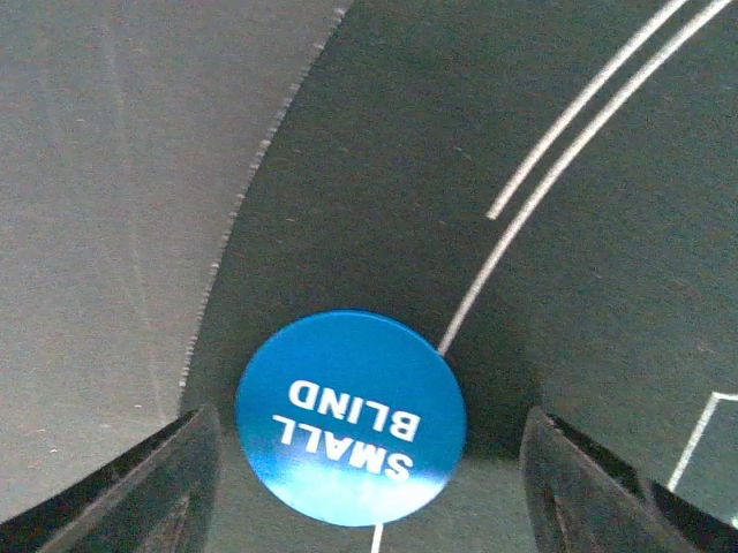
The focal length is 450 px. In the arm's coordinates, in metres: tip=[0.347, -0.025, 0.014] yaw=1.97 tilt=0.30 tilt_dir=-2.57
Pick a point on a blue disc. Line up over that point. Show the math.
Blue disc: at (352, 418)
Where the gripper would land: (373, 435)
Error right in the image: about -0.004 m
Error up in the image: about 0.004 m
Image right, in the arm's axes = (cos(yaw), sin(yaw)) = (cos(1.97), sin(1.97)) = (-0.389, 0.921)
Image up, in the arm's axes = (-sin(yaw), cos(yaw)) = (-0.921, -0.389)
Move = error right * image right + error up * image up = -0.004 * (-0.389, 0.921) + 0.004 * (-0.921, -0.389) = (-0.002, -0.005) m
Target = tip + move = (0.347, -0.025) + (-0.002, -0.005) = (0.345, -0.030) m
Length of the move = sqrt((-0.002)^2 + (-0.005)^2) = 0.005 m
Lined up before moving (within 0.02 m)? 0.005 < 0.02, so yes
